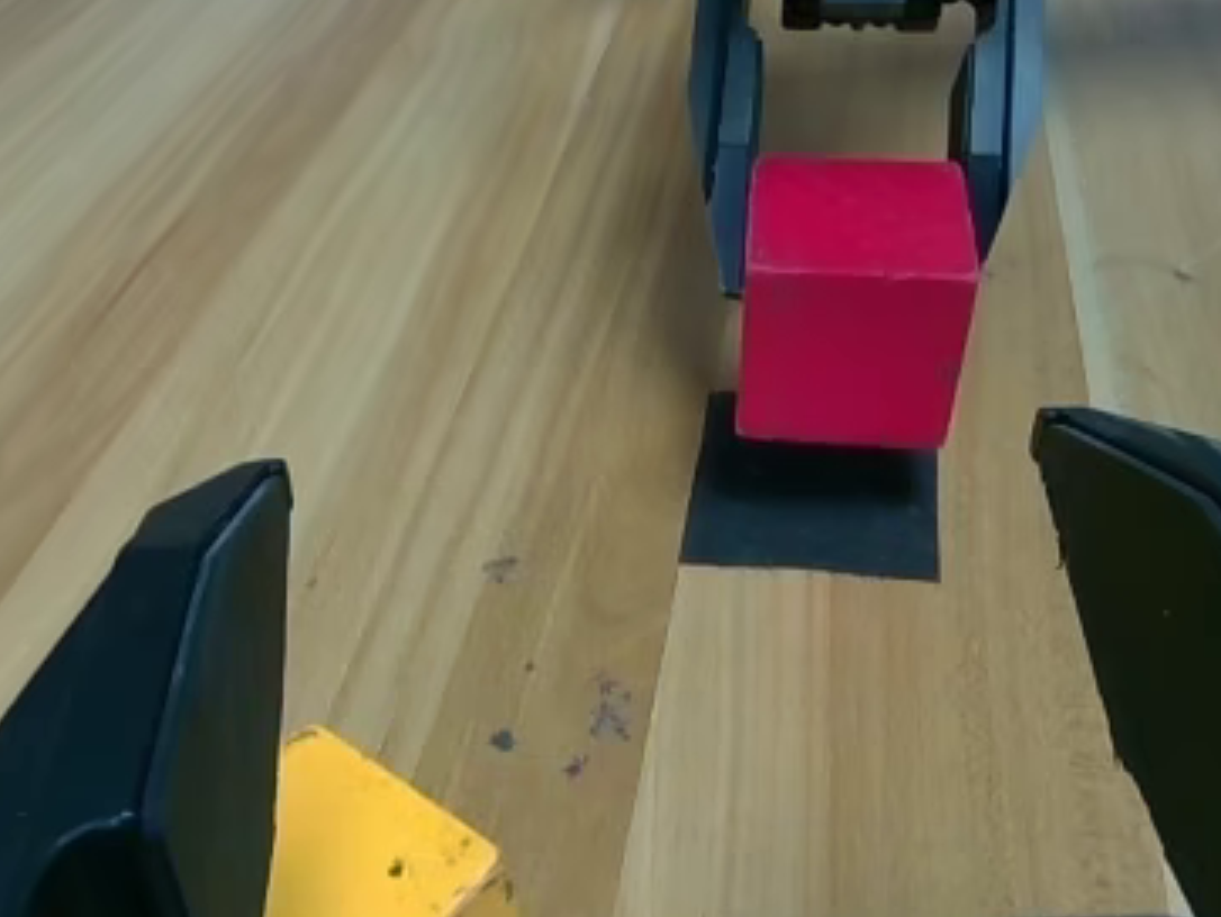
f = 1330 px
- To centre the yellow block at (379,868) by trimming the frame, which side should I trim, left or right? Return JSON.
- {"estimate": "right"}
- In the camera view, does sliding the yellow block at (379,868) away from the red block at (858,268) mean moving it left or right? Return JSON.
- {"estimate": "left"}
